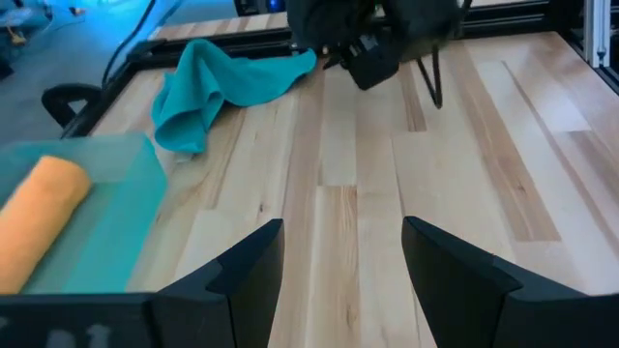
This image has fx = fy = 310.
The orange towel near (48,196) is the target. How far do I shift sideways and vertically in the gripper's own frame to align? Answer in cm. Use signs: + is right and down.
[-30.2, 8.2]

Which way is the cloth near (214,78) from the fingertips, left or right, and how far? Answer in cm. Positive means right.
-14.5

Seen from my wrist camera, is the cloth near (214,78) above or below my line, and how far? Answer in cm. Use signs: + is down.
-3.6

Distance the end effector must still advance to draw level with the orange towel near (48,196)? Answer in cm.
21.6

